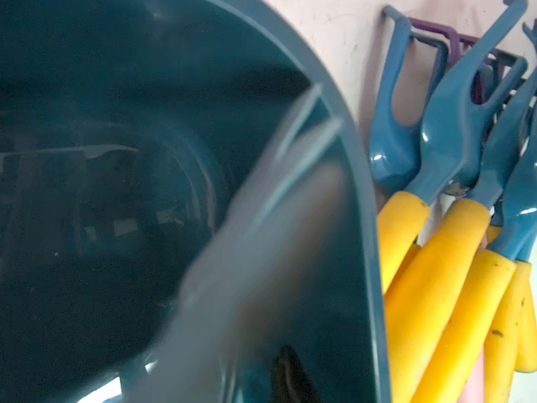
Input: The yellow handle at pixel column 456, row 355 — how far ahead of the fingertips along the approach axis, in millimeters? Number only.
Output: 45
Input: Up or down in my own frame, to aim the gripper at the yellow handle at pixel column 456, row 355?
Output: down
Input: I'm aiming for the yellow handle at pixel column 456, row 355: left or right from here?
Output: right
